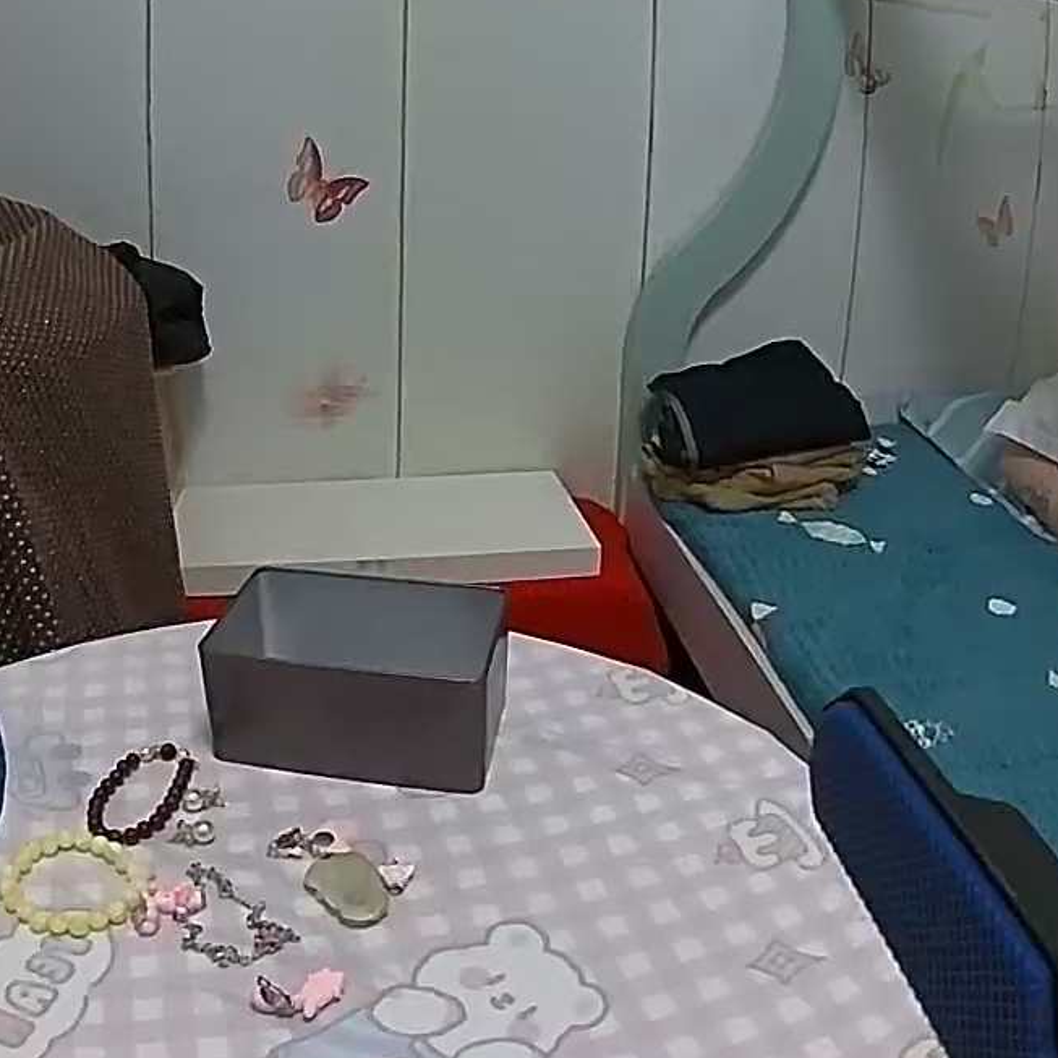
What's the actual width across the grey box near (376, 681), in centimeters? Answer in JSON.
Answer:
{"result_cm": 14.7}
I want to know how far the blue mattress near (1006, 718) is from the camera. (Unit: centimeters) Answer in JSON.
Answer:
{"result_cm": 89.6}
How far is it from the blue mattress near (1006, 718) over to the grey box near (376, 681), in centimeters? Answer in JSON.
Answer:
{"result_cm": 81.2}
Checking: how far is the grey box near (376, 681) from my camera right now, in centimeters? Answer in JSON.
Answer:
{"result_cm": 45.6}
